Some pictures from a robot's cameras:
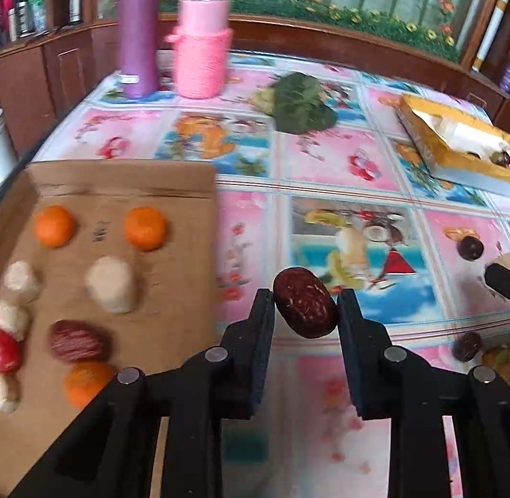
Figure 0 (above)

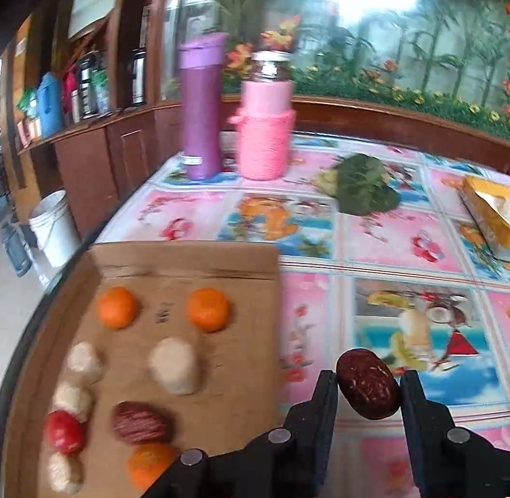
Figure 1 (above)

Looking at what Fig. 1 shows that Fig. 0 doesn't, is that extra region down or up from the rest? up
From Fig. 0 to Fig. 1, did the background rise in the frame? no
